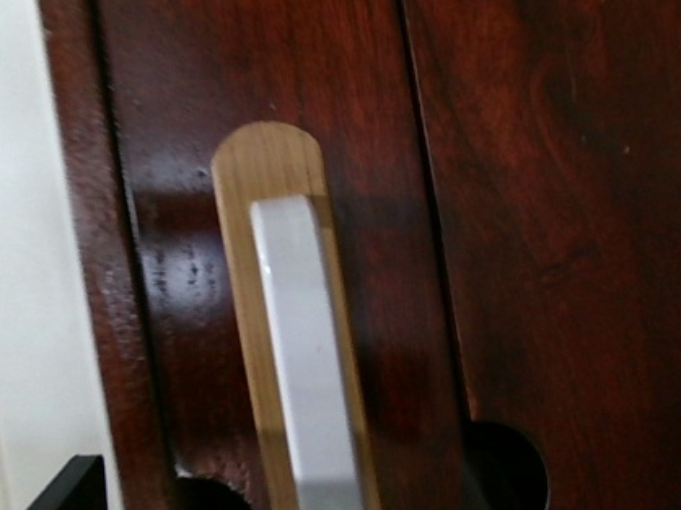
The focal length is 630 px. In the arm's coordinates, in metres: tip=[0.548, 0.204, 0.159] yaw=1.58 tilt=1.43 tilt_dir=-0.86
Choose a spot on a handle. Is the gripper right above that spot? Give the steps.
Handle: pixel (307, 370)
Where the gripper would land: (383, 413)
Error right in the image: about 0.002 m
Error up in the image: about 0.037 m
Image right, in the arm's axes = (cos(yaw), sin(yaw)) = (cos(1.58), sin(1.58)) = (-0.009, 1.000)
Image up, in the arm's axes = (-sin(yaw), cos(yaw)) = (-1.000, -0.009)
Move = error right * image right + error up * image up = 0.002 * (-0.009, 1.000) + 0.037 * (-1.000, -0.009) = (-0.037, 0.002) m
Goal = tip + move = (0.548, 0.204) + (-0.037, 0.002) = (0.511, 0.206) m
Length of the move = sqrt((-0.037)^2 + 0.002^2) = 0.037 m
Lined up (within 0.02 m)? 0.037 >= 0.02, so no
